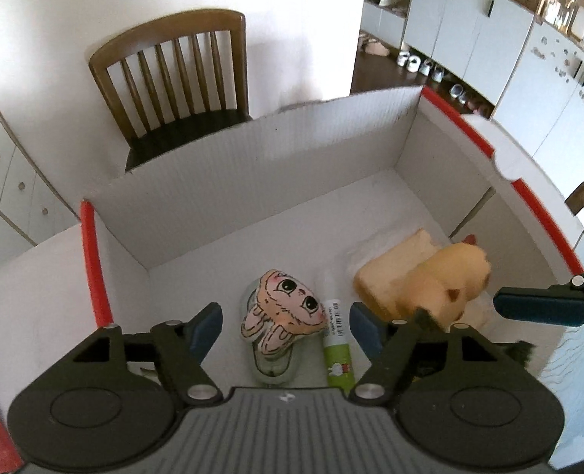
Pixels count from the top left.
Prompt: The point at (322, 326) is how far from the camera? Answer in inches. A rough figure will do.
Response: 7 inches

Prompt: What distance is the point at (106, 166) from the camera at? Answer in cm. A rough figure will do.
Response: 85 centimeters

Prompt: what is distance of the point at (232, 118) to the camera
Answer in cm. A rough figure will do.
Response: 84 centimeters

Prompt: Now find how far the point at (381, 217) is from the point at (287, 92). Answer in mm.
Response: 939 millimeters

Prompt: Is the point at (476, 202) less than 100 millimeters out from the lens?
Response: No

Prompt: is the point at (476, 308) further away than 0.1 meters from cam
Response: Yes

